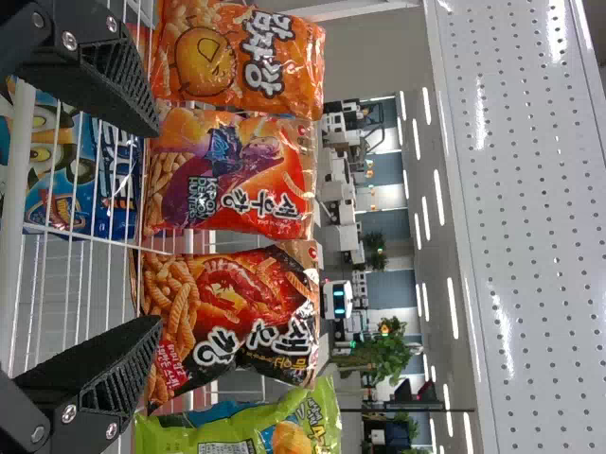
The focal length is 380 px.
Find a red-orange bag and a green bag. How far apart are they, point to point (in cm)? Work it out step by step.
Red-orange bag: at (225, 54), depth ≈ 45.4 cm
Green bag: at (301, 425), depth ≈ 41.3 cm
Offset across the image ≈ 44.4 cm
Depth offset = 45.4 − 41.3 = 4.1 cm
Straight-line distance = √(offset across the image² + depth offset²) = √(44.4² + 4.1²) = 44.6 cm
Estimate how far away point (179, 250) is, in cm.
49.4
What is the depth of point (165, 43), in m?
0.447
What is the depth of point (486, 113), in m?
0.457
